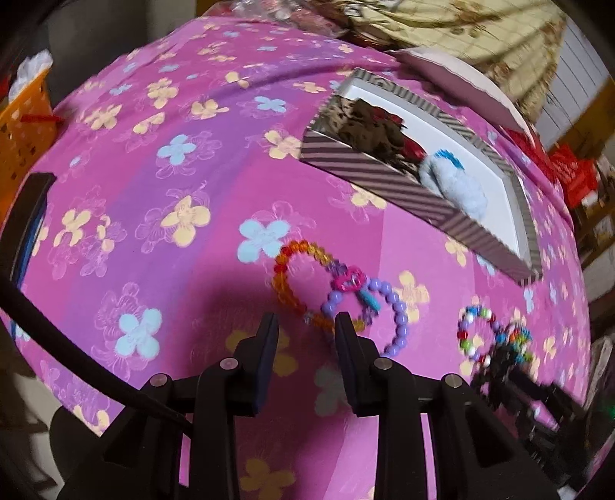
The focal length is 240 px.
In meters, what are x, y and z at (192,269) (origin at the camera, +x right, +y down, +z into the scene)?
(-0.078, 0.008, 0.146)

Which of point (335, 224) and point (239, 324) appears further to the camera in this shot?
point (335, 224)

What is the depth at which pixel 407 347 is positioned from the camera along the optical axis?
158 mm

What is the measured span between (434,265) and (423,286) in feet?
0.091

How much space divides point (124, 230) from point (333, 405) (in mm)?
198

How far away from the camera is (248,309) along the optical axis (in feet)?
0.478

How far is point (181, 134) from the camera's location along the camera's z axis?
189 millimetres

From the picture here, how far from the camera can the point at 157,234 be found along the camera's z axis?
149 millimetres

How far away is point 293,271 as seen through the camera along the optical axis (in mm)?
163

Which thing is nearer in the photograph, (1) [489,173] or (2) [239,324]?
(2) [239,324]

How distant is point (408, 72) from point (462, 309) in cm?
56.1

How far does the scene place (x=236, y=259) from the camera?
6.18 inches

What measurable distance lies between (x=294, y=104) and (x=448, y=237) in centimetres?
23.4

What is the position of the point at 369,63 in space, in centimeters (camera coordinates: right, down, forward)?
(12.8, -40.0, 35.2)

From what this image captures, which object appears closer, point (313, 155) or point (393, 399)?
point (393, 399)

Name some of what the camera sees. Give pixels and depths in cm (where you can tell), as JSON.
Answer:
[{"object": "pink flowered cloth", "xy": [162, 215], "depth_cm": 15.5}, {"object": "purple bead bracelet", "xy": [398, 319]}, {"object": "orange bead bracelet", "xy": [282, 269]}]

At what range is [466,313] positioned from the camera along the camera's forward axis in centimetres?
18.1

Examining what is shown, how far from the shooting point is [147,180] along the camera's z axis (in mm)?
163
